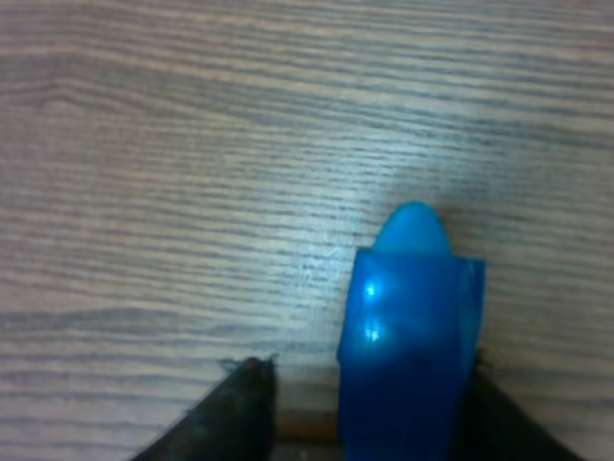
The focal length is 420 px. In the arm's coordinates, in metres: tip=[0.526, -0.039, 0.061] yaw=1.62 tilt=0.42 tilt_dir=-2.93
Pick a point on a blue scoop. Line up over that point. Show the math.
Blue scoop: at (412, 324)
Going straight down, the gripper lands at: (366, 381)
Offset right in the picture ~ 0.010 m
Offset up in the picture ~ 0.019 m
Picture right, in the arm's axes = (cos(yaw), sin(yaw)) = (cos(1.62), sin(1.62)) = (-0.049, 0.999)
Picture up, in the arm's axes = (-sin(yaw), cos(yaw)) = (-0.999, -0.049)
Move = offset right * picture right + offset up * picture up = 0.010 * (-0.049, 0.999) + 0.019 * (-0.999, -0.049) = (-0.019, 0.009) m
New position = tip + move = (0.526, -0.039) + (-0.019, 0.009) = (0.507, -0.030) m
Length of the move = sqrt((-0.019)**2 + 0.009**2) = 0.021 m
Already lined up (within 0.02 m)? 0.021 >= 0.02, so no
